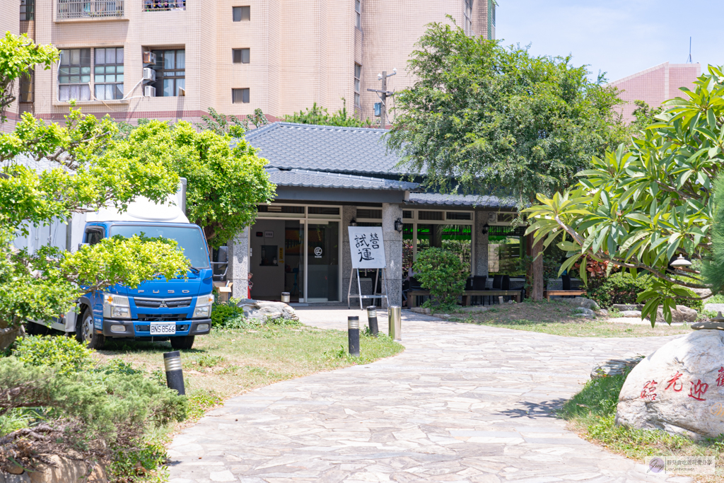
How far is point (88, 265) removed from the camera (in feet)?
19.0

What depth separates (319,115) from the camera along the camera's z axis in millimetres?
33156

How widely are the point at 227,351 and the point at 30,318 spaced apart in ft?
18.2

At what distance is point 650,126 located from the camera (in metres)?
6.32

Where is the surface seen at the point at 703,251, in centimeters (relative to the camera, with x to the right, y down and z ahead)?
(304, 9, 602)

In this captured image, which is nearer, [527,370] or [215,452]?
[215,452]

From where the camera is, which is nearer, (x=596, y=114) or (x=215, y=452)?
(x=215, y=452)

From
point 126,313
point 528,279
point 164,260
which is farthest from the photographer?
point 528,279

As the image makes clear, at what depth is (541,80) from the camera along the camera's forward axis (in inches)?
663

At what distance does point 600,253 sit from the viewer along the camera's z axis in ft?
21.9

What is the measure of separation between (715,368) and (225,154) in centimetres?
1034

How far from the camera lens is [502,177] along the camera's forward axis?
1588 centimetres

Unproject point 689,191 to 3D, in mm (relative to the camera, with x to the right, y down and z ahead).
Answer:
(3258, -500, 6715)

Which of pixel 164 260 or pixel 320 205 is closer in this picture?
pixel 164 260

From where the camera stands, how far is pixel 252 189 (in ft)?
45.3

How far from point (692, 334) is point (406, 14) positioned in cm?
3555

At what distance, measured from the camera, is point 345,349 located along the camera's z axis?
11305 millimetres

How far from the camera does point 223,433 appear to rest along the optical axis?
6.33 metres

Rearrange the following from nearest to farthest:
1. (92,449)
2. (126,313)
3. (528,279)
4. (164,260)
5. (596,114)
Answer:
(92,449) < (164,260) < (126,313) < (596,114) < (528,279)

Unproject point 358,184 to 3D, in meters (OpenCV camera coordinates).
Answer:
(-0.09, -1.55, 18.30)

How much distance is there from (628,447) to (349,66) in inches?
1323

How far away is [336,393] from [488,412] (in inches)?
74.0

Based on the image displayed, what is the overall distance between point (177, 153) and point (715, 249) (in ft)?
33.2
